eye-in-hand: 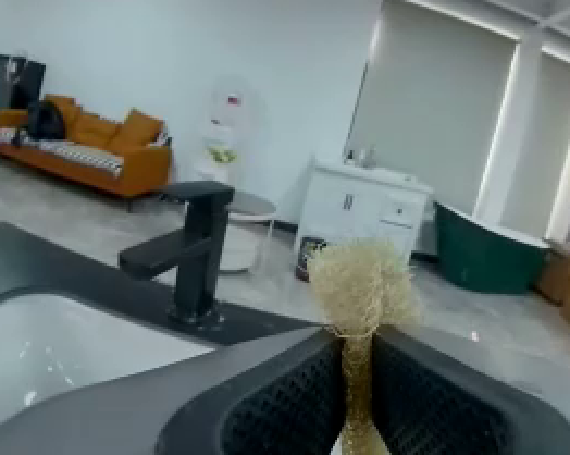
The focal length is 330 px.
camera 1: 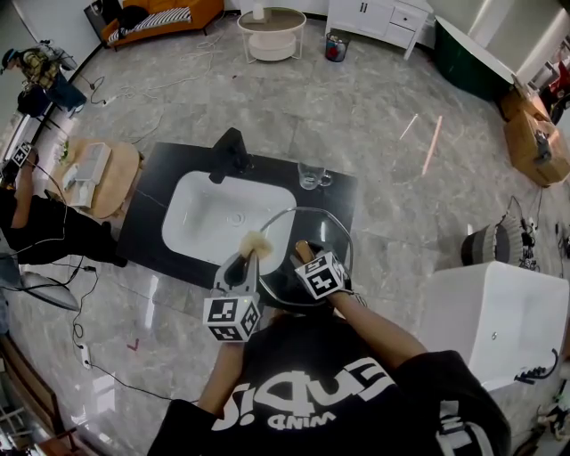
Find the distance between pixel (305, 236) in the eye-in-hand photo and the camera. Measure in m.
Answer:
2.68m.
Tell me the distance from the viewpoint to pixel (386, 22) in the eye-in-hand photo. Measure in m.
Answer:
2.67m.
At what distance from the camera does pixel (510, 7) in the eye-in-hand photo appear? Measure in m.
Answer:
2.21m.
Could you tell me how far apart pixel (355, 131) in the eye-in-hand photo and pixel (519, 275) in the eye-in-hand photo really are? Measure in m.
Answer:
2.04m.
